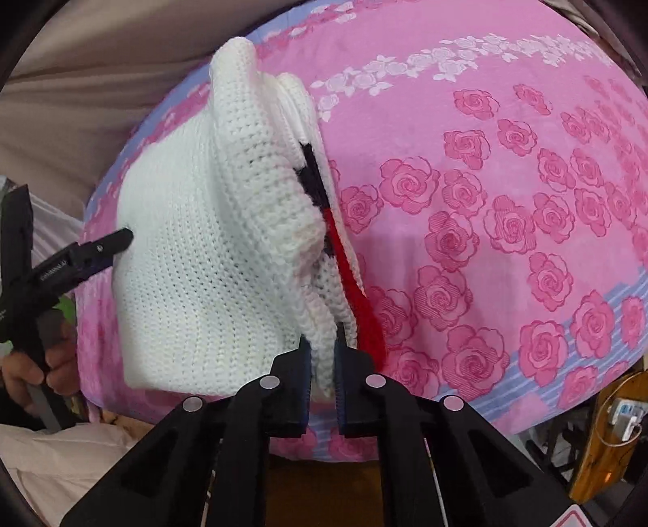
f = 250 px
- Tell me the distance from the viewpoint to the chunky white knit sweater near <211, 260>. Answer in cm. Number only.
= 13.9
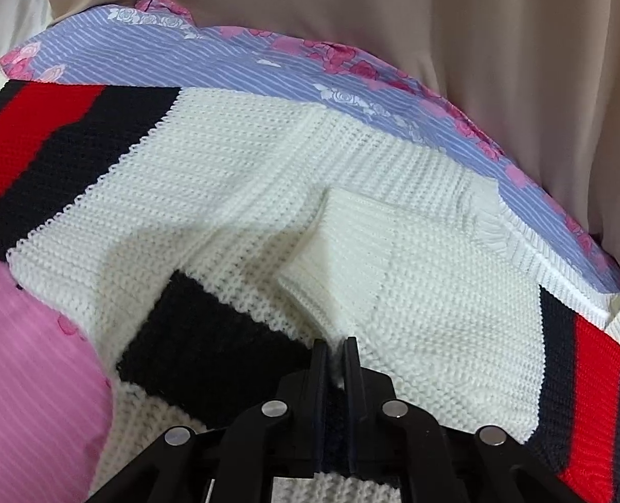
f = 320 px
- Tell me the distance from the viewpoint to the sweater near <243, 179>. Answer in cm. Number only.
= 15.2
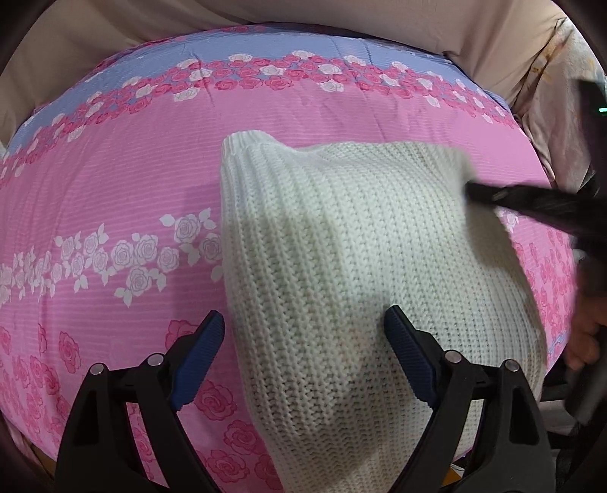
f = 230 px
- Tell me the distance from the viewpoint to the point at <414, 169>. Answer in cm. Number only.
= 14.7
